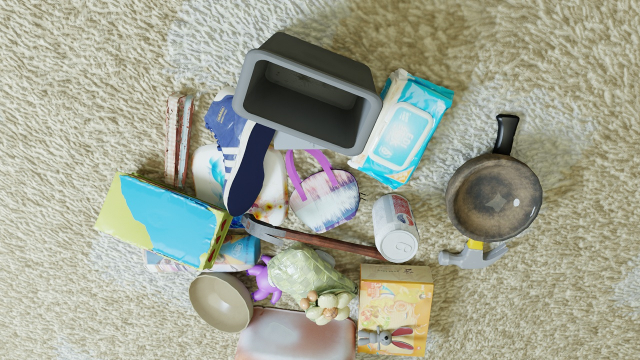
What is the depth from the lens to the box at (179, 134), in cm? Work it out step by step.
Edges: (180, 93), (174, 186)
Real size across the view ≈ 17.4 cm
Size in pixels = √((180 − 174)² + (186 − 93)²) = 93 px
Focal length ≈ 460 px
Depth = focal length × real size / size in pixels = 460 × 17.4 / 93 = 86.1 cm
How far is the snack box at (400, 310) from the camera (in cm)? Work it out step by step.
Edges: (395, 264), (395, 355)
Real size across the view ≈ 19.1 cm
Size in pixels = 355 − 264 = 91 px
Depth = focal length × real size / size in pixels = 460 × 19.1 / 91 = 96.5 cm
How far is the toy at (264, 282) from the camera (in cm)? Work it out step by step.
Edges: (261, 256), (275, 302)
Real size across the view ≈ 10.3 cm
Size in pixels = √((275 − 261)² + (302 − 256)²) = 48 px
Depth = focal length × real size / size in pixels = 460 × 10.3 / 48 = 98.7 cm
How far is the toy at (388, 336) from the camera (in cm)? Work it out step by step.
Edges: (357, 332), (412, 333)
Real size across the view ≈ 11.0 cm
Size in pixels = √((412 − 357)² + (333 − 332)²) = 55 px
Depth = focal length × real size / size in pixels = 460 × 11.0 / 55 = 92.0 cm
